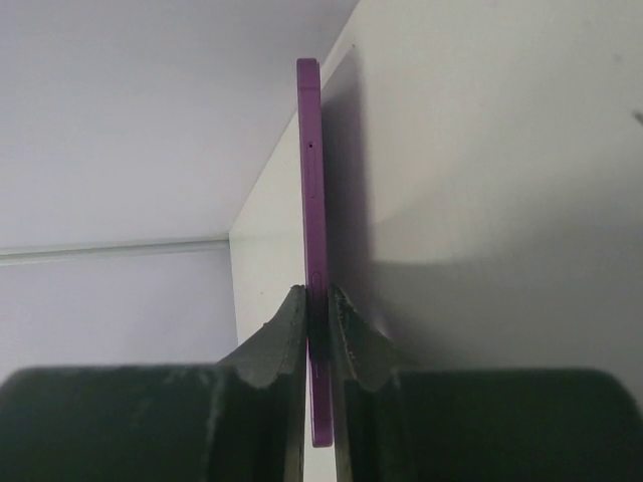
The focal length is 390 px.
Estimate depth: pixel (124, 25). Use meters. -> Depth: 0.144m.
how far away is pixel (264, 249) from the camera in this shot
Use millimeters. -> Around 382mm.
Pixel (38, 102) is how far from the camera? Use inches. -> It's roughly 7.6in from the lens.
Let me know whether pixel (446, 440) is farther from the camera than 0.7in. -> Yes
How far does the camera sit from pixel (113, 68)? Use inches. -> 6.7in or so.
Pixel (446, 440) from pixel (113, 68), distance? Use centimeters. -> Around 19.7cm.
